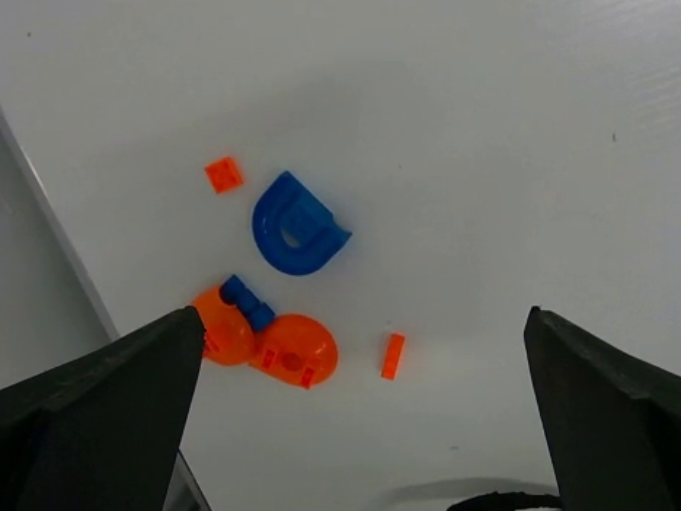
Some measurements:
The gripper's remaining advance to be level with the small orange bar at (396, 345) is 3 inches.
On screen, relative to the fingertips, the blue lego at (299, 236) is higher.
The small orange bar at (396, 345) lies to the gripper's right.
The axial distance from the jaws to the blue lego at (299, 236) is 4 inches.
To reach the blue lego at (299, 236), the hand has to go left.
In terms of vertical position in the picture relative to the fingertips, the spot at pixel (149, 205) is further up.
